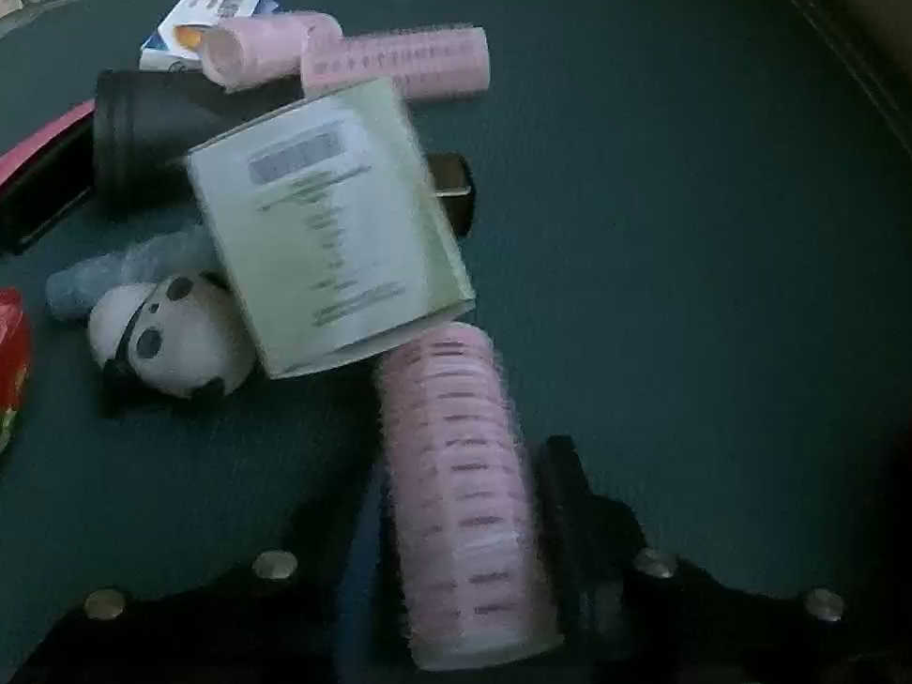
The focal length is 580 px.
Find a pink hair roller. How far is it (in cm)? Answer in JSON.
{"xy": [463, 502], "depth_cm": 9.9}
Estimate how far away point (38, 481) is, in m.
0.125
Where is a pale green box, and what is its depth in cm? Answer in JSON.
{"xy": [327, 222], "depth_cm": 11.5}
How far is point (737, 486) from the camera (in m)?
0.120
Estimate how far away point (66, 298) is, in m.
0.151
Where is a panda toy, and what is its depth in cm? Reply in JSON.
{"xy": [168, 347], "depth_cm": 12.7}
